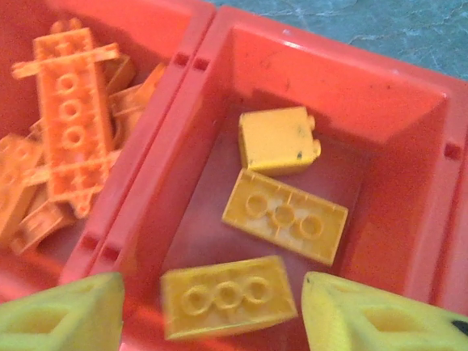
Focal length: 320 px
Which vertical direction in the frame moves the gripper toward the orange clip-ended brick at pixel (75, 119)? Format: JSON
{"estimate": "up"}
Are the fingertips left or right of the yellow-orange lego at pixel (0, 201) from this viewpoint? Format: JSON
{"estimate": "right"}
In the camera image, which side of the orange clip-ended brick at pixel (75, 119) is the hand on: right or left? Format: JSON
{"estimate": "right"}
